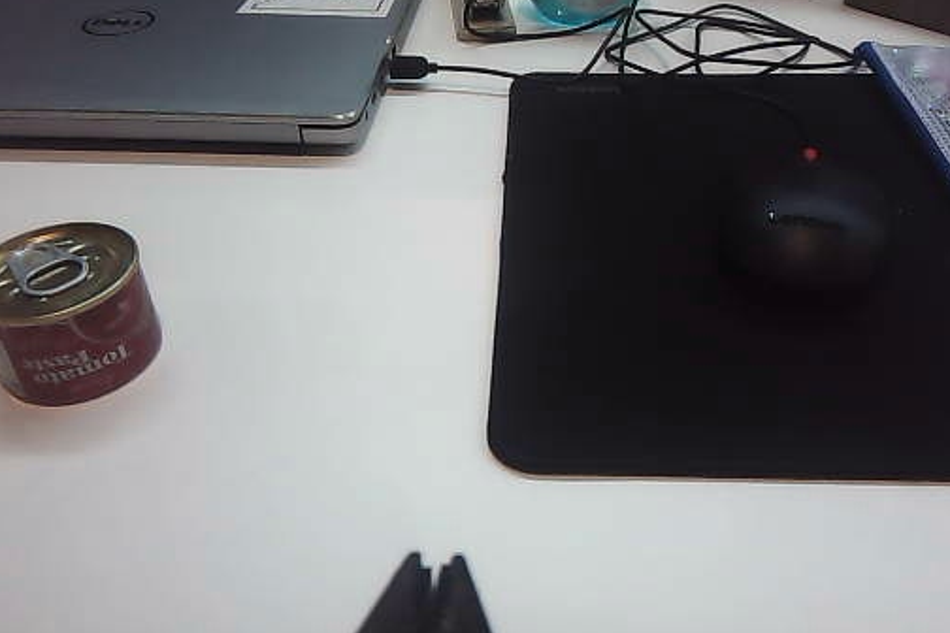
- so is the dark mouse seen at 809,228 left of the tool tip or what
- no
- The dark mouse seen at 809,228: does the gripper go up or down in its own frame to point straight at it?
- Move down.
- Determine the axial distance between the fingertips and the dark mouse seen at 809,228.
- About 215 mm along the axis.
